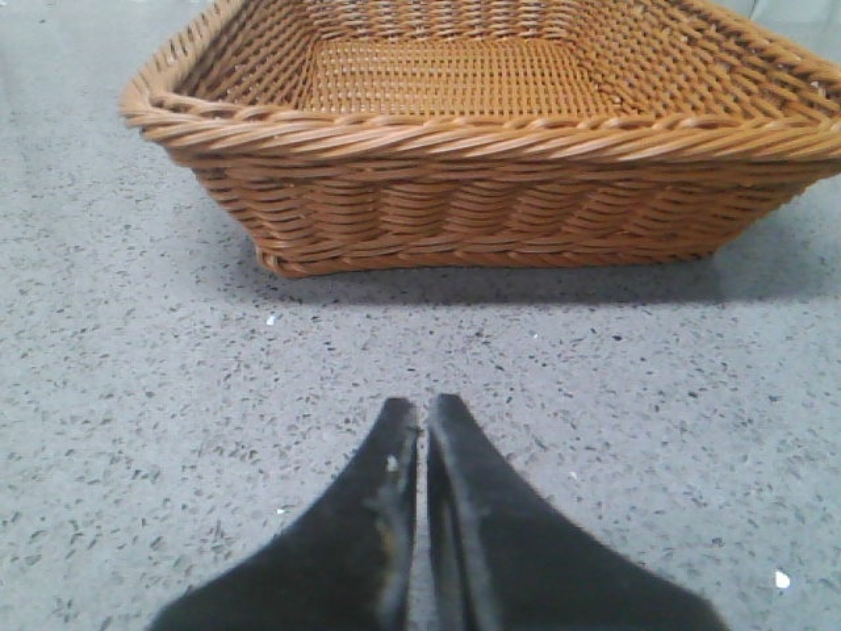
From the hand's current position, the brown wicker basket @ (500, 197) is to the right.
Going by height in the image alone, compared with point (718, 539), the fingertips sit higher.
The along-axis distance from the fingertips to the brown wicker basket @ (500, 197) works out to 10.3 centimeters.
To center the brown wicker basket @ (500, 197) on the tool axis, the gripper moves 2.7 centimeters to the right and 2.7 centimeters up.
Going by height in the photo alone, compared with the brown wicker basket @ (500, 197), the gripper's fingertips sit lower.
